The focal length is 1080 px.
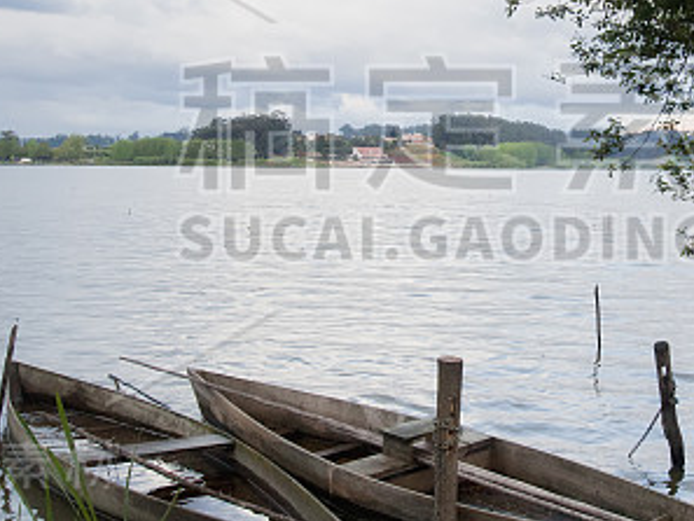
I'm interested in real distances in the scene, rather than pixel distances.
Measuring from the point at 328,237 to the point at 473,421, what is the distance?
131 ft

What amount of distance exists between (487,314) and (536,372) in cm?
766

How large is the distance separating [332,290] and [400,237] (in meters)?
23.1

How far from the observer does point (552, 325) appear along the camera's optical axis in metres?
23.3

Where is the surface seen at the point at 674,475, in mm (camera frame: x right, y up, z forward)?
(3429, -2256, 11161)

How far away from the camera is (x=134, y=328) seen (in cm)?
2430

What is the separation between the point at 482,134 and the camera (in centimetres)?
3221

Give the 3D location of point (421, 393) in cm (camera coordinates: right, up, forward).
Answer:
(118, -200, 1665)

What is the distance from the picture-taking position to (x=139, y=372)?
19.4 meters

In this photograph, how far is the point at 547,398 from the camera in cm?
1581

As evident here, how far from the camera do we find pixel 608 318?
24.1m

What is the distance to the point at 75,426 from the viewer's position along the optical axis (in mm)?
12342

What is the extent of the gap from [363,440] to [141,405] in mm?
2536

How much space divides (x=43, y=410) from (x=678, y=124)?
916 cm

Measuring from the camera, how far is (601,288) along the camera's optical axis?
30033 mm

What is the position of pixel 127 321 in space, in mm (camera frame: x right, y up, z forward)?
(-4735, -1280, 25355)

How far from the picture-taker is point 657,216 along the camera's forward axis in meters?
64.1
